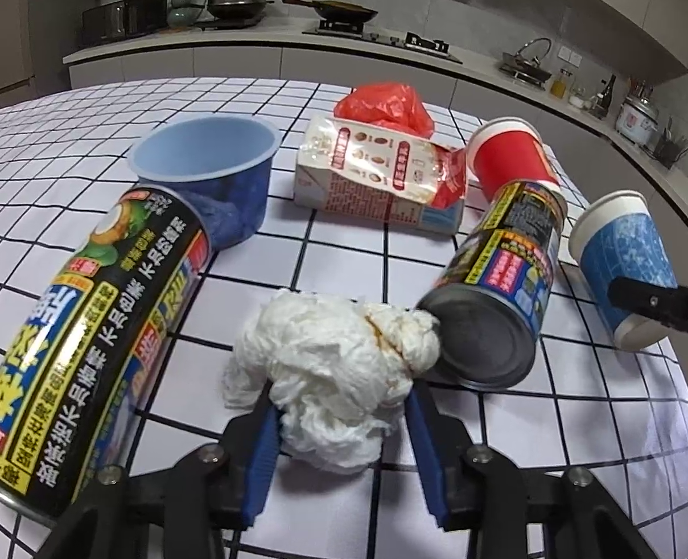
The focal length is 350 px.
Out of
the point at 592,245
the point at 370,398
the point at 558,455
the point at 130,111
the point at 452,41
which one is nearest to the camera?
the point at 370,398

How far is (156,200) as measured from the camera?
125 mm

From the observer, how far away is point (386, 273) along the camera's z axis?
0.187 meters

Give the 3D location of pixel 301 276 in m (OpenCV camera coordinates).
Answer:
(-0.022, -0.002, 0.177)

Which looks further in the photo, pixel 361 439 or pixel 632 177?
pixel 632 177

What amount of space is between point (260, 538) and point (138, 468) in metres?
0.052

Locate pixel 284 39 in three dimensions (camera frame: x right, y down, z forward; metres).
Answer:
(-0.254, -1.050, 1.247)

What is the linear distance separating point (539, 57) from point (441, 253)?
6.884 ft

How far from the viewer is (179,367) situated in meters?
0.131

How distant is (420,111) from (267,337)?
22.9cm

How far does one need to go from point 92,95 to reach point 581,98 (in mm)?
2185

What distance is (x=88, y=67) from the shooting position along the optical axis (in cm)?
124.8

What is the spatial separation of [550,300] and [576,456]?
10.3cm

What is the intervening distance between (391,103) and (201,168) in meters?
0.149

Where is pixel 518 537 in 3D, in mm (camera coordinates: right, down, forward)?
(33, 48, 46)

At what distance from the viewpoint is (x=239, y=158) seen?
7.81 inches

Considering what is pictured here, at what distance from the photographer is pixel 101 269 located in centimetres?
9.7

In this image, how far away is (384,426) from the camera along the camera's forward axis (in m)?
0.106

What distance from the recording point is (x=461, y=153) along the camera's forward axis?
8.31 inches

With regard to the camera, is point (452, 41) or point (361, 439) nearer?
point (361, 439)

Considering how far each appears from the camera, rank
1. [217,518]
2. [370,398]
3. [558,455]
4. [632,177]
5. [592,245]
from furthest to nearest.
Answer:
[632,177], [592,245], [558,455], [370,398], [217,518]

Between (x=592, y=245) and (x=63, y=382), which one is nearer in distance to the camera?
(x=63, y=382)

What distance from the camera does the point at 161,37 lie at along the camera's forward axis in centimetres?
123.4
